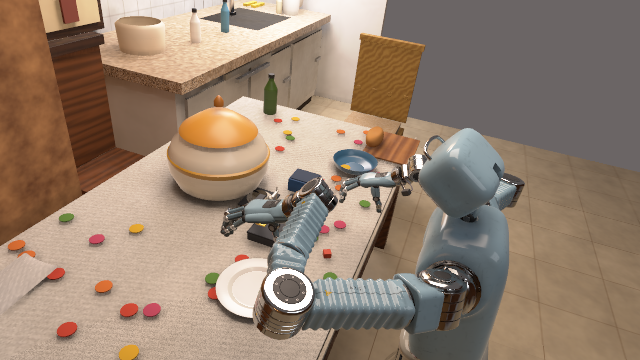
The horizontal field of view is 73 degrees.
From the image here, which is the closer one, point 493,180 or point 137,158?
point 493,180

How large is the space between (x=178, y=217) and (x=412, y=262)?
1.60 meters

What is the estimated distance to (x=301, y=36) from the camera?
160.16 inches

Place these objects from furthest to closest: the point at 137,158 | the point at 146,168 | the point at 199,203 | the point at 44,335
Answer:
1. the point at 137,158
2. the point at 146,168
3. the point at 199,203
4. the point at 44,335

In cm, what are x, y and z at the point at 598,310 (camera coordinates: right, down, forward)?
(164.8, 77.2, 254.0)

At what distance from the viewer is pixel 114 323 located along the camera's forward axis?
4.026ft

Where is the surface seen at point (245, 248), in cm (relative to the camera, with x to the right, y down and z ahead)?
(-26.9, 24.8, 155.2)

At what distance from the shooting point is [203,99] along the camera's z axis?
274.0cm

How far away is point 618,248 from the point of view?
10.132ft

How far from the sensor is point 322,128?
2483 mm

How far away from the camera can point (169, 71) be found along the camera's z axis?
2.52 meters

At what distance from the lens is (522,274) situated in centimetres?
274.0

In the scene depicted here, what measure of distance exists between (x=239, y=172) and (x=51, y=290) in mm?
726

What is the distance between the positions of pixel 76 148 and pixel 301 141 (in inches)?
48.11

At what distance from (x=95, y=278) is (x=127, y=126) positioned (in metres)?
1.62

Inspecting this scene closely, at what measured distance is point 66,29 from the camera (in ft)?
9.69

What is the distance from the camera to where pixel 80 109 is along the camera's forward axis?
7.493ft

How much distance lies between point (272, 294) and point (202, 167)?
1.05m

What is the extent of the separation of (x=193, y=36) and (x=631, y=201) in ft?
12.54

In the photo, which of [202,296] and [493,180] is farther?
[202,296]

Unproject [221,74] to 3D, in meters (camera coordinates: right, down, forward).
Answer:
(-0.632, -0.677, 2.757)

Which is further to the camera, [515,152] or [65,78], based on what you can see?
[515,152]

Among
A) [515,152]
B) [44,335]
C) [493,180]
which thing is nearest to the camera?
[493,180]
